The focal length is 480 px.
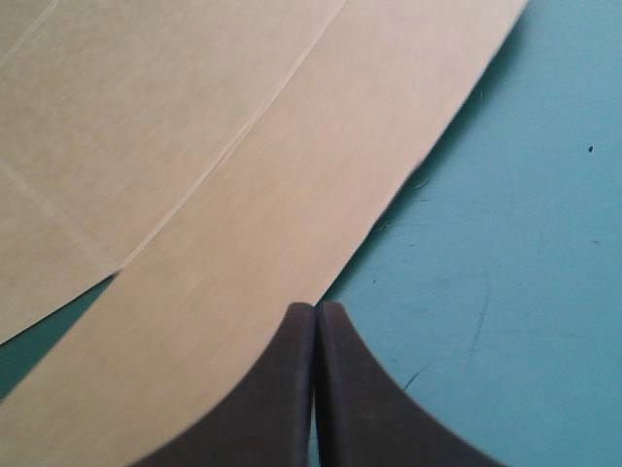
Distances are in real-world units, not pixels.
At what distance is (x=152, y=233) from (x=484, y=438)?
18.9 centimetres

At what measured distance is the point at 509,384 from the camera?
0.215 meters

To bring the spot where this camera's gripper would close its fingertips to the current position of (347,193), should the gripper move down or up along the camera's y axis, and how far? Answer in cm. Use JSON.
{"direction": "up", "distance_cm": 4.2}

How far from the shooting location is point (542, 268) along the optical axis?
0.238m

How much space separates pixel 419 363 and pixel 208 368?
99mm

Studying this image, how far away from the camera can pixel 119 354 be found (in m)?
0.236

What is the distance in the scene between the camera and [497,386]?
0.215 meters

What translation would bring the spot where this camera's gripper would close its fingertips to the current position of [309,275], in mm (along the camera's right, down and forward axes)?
(-2, 1, 121)

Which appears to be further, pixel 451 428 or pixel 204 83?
pixel 204 83

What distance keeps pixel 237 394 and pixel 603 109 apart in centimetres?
28.0

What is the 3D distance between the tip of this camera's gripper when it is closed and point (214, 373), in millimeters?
124

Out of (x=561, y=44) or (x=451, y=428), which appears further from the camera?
(x=561, y=44)

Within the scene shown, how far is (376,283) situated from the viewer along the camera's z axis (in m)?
0.241

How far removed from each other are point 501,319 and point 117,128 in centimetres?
24.0

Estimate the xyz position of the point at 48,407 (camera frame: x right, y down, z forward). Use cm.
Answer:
(-12.4, 9.3, 22.9)

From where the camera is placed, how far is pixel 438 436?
67 mm

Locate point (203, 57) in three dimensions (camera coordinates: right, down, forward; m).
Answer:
(-0.068, -0.098, 0.310)

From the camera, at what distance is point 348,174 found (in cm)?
26.5

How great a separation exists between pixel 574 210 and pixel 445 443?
8.71 inches

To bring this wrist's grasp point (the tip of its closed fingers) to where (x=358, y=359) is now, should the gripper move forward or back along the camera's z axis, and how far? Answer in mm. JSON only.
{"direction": "back", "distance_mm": 32}

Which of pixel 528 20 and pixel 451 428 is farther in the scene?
pixel 528 20

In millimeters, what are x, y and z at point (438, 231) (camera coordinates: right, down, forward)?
(67, 11, 251)

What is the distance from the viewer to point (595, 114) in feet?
0.901

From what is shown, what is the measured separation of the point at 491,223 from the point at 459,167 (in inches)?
1.42

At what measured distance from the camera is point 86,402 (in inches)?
8.98
